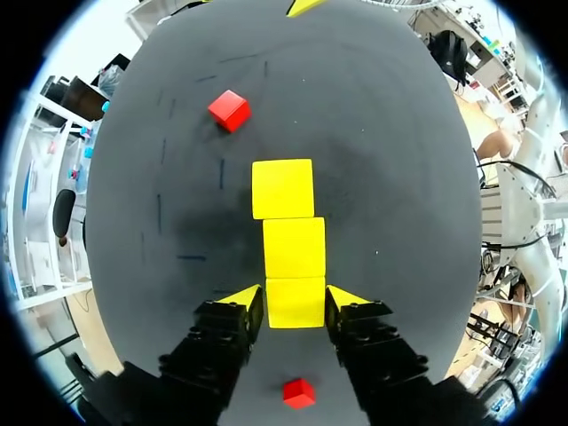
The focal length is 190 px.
Of point x=358, y=328 and point x=336, y=175, the shallower in depth is point x=358, y=328.
As far as I can tell, point x=227, y=231 is 18 cm from the camera.
Comparing point x=201, y=122 and point x=302, y=173, the smaller distance from the camera belongs to point x=302, y=173.
Straight-line distance, point x=365, y=88 to point x=302, y=173: 20 cm.
As the crow flies, point x=336, y=175 to point x=249, y=114 is 12 cm.
As far as I can tell, point x=249, y=114 is 18 cm from the camera.
Point x=365, y=88 sits 19 cm from the camera.
The distance separating point x=201, y=122 and point x=358, y=328 is roughly 24 cm.
